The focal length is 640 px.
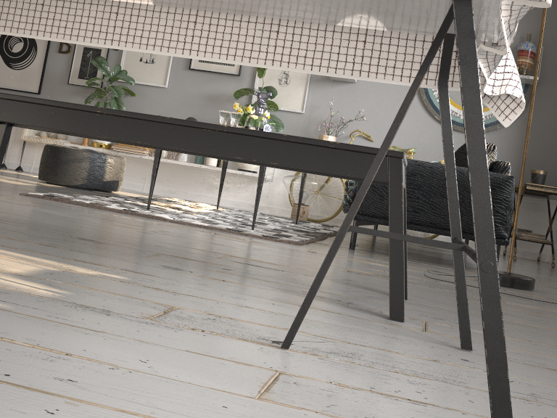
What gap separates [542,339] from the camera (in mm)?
1825

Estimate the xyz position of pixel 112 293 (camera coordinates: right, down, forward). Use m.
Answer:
(-0.38, 0.19, 1.52)

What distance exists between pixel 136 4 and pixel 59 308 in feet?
2.91

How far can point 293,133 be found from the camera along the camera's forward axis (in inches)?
262

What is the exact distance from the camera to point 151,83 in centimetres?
698

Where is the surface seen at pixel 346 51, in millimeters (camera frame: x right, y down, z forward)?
(176, -407, 1633)

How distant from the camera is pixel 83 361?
100 centimetres

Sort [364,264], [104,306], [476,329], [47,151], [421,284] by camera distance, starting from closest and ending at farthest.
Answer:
1. [104,306]
2. [476,329]
3. [421,284]
4. [364,264]
5. [47,151]

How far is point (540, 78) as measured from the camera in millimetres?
6129

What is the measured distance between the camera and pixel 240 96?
6.59 metres

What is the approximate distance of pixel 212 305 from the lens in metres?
1.58

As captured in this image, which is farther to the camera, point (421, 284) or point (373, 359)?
point (421, 284)

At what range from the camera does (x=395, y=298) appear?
1756 mm

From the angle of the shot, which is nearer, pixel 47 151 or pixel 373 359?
pixel 373 359

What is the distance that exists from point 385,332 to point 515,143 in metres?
5.13

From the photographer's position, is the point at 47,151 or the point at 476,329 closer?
the point at 476,329

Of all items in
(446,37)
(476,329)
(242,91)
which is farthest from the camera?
(242,91)

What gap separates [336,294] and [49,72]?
6.20m

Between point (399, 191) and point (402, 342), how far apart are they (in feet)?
1.48

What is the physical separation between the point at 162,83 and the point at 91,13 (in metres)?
5.29

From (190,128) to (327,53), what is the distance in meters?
0.51

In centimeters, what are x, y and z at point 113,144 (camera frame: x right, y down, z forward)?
(-182, -72, 709)

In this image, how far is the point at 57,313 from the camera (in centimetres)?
126
